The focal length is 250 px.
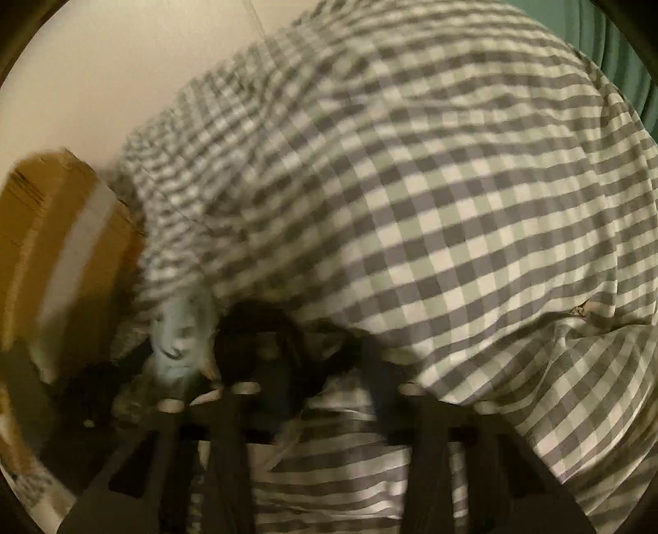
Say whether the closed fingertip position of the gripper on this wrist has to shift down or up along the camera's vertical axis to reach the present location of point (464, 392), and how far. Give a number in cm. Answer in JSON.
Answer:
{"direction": "down", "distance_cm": 2.5}

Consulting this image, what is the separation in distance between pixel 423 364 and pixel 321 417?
0.063m

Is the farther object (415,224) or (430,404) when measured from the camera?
(415,224)

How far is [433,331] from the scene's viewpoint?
118mm

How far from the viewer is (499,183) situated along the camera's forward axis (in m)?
0.110

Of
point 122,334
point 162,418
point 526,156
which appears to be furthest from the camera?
point 122,334

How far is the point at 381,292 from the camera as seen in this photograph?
126 millimetres

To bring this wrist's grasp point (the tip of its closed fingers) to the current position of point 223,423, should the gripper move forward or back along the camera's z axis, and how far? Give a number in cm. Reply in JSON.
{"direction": "back", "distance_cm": 7.2}

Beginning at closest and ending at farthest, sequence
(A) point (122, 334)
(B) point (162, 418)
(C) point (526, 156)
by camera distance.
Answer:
(B) point (162, 418) < (C) point (526, 156) < (A) point (122, 334)

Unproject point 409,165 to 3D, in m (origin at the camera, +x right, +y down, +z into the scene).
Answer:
(0.045, -0.060, 0.124)

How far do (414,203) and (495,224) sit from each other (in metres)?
0.047

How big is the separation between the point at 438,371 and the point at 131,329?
242 mm

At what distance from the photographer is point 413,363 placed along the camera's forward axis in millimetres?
119

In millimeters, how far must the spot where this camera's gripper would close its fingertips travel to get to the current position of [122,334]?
194

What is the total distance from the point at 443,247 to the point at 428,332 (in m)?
0.043

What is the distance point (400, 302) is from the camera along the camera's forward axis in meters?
0.122

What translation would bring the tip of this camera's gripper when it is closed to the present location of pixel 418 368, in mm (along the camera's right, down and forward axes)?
(46, 11, -11)

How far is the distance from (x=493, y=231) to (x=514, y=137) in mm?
72

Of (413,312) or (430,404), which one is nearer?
(430,404)

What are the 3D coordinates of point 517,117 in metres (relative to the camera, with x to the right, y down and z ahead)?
(0.127, -0.105, 0.107)

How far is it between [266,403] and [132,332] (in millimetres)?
184

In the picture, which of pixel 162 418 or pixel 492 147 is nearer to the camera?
pixel 162 418

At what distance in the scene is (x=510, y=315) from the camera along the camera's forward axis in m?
0.113

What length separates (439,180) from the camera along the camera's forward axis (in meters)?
0.118

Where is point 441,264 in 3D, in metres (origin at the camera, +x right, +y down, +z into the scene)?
(0.056, -0.006, 0.117)

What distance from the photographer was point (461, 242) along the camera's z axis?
11.5cm

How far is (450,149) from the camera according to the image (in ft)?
0.389
